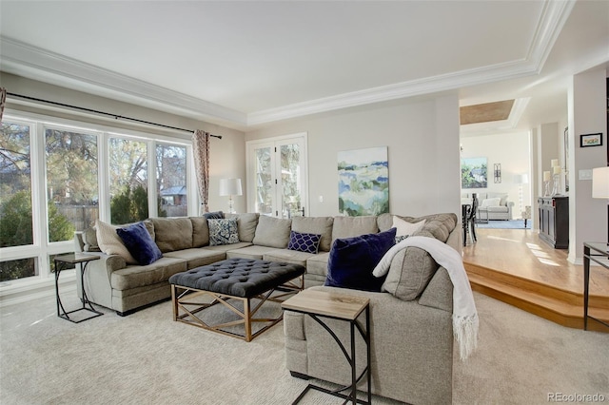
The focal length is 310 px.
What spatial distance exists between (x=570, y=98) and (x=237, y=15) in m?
4.37

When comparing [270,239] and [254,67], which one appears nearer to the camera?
[254,67]

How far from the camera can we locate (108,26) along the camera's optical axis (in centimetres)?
281

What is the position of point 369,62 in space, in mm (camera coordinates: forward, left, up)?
(3734, -795, 1712)

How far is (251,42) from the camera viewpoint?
10.4 feet

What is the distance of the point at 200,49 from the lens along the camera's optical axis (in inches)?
131

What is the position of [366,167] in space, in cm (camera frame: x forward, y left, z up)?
(525, -107, 60)

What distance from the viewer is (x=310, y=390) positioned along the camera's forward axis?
1.91m

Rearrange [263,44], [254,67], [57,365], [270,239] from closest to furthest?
[57,365] → [263,44] → [254,67] → [270,239]

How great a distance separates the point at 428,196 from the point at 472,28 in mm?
2423

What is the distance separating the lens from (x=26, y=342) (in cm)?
261

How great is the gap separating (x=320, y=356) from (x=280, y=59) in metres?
3.17

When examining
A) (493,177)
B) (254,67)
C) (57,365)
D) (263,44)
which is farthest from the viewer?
(493,177)

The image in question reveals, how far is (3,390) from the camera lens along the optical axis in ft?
6.48

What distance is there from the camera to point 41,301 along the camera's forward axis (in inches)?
142

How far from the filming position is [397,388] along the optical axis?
5.60 feet

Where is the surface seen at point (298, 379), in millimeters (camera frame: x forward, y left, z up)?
(2012, 41, -1166)

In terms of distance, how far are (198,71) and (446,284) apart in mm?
3744

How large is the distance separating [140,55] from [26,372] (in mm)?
3093

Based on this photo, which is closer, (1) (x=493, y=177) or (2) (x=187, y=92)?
(2) (x=187, y=92)

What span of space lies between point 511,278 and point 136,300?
13.8ft

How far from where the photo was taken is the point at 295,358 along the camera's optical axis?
199cm

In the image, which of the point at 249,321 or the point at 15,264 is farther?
the point at 15,264
